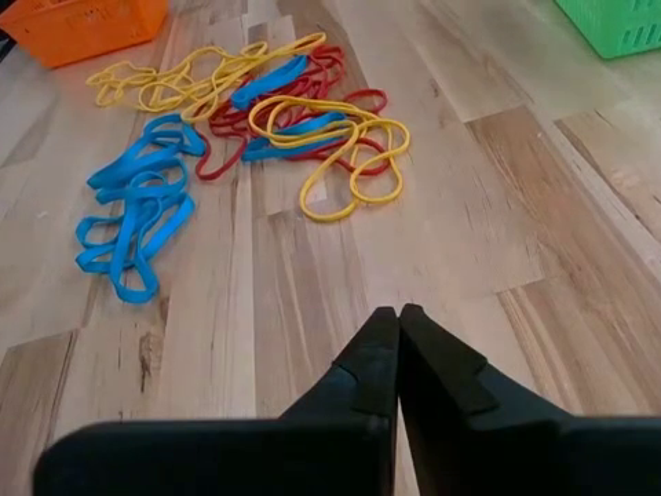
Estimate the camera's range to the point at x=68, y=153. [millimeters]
It's about 364 millimeters away.
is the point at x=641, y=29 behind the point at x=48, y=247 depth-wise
No
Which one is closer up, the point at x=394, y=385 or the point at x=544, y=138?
Pretty sure it's the point at x=394, y=385.
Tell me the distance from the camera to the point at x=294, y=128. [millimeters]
It's roughly 277 millimeters from the lens.
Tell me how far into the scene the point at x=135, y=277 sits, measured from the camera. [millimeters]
Roughly 246 millimeters.
